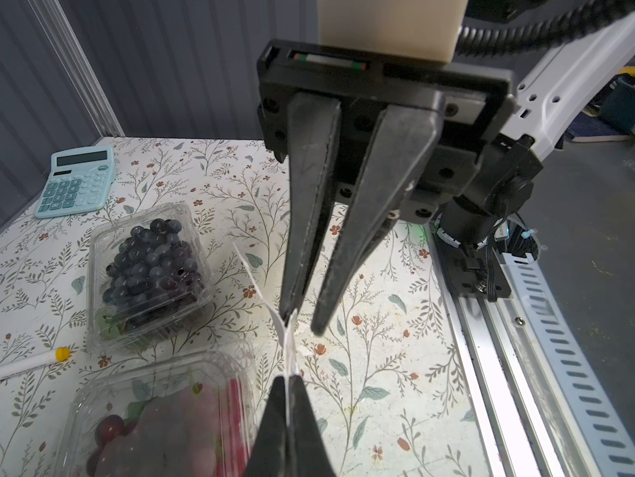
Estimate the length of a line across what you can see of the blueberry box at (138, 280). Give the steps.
Real size ≈ 14.0 cm
Endpoints: (87, 295), (206, 262)
Size in pixels = √((206 − 87)² + (295 − 262)²) = 123 px
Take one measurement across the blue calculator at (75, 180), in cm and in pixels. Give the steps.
Real size ≈ 12.6 cm
Endpoints: (45, 185), (114, 175)
Size in pixels = √((114 − 45)² + (185 − 175)²) = 70 px
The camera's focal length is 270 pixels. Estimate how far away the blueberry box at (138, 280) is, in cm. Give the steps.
Distance from the camera = focal length × real size / size in pixels = 270 × 14.0 / 123 = 30.7 cm
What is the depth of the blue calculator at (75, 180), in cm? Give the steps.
Distance from the camera = focal length × real size / size in pixels = 270 × 12.6 / 70 = 48.6 cm
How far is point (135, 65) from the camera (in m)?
0.609
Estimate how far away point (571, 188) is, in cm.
45.7
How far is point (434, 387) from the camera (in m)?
0.280
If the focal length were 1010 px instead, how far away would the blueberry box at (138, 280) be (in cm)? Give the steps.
Distance from the camera = focal length × real size / size in pixels = 1010 × 14.0 / 123 = 115.0 cm
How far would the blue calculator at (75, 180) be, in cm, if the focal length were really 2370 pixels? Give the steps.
Distance from the camera = focal length × real size / size in pixels = 2370 × 12.6 / 70 = 426.6 cm
